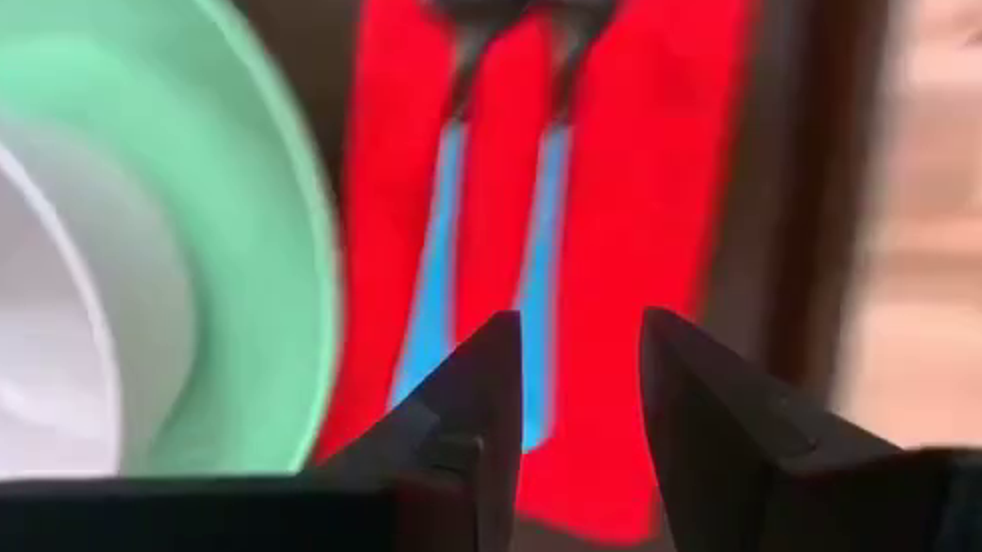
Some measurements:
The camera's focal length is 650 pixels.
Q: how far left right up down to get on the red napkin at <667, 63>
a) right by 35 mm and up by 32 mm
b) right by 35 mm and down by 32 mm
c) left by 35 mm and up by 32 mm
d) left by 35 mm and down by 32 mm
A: a
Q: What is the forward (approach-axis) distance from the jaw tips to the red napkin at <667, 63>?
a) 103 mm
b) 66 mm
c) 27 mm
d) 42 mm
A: a
